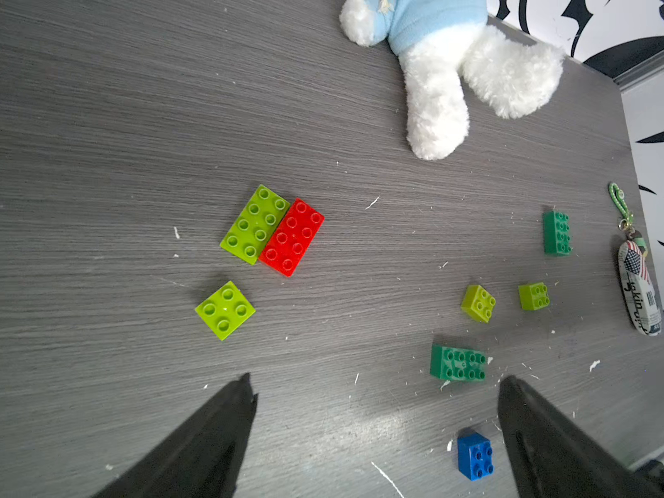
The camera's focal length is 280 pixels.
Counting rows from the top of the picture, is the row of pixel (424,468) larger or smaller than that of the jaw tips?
larger
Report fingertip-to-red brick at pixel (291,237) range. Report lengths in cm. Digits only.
18.0
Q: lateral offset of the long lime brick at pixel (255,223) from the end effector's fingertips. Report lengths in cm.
left: 10.3
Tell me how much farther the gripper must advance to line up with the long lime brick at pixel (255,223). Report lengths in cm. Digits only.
16.4
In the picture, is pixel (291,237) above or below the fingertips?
above
